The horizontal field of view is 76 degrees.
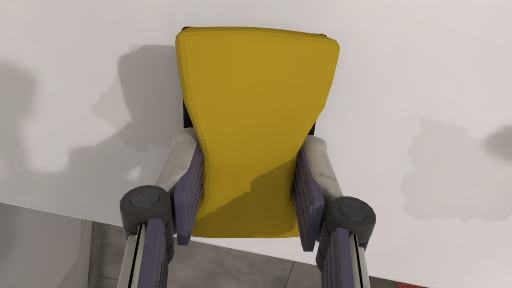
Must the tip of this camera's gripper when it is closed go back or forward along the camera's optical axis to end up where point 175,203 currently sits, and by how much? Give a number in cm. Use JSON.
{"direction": "back", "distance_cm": 3.0}

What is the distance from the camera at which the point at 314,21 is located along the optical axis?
187mm

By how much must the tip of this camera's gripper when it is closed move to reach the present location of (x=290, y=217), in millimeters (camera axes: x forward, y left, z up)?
(8, -18, -20)

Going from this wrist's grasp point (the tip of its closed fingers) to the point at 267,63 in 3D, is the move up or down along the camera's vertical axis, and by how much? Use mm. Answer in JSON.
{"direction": "up", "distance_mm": 41}

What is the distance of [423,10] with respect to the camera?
0.185 meters

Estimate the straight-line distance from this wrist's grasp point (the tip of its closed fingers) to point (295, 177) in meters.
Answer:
0.020

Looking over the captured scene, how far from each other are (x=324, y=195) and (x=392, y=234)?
0.516ft

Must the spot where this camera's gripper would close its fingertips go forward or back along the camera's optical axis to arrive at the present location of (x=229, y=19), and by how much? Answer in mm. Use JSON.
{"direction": "forward", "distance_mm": 50}

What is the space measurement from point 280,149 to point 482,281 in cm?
23.6

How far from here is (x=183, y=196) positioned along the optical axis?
0.104m

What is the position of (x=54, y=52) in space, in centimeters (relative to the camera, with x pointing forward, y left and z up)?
(19.3, 11.9, 5.4)

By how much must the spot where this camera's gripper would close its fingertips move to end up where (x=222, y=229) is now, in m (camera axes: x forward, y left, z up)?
(0.011, 0.012, -0.026)

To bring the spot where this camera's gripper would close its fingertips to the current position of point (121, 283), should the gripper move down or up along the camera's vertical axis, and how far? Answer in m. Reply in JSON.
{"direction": "down", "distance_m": 0.023}

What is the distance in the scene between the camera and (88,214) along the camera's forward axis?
0.767ft

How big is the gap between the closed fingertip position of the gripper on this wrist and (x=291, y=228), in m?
0.034

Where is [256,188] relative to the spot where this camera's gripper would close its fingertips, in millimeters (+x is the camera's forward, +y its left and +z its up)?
(4, -3, -7)

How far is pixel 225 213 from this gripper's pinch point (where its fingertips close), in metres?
0.022

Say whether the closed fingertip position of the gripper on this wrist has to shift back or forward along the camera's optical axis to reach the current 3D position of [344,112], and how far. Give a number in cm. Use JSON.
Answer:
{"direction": "forward", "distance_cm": 7.1}

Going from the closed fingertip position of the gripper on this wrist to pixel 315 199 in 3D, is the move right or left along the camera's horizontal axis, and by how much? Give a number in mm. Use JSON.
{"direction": "right", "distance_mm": 22}

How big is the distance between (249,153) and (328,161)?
0.031m
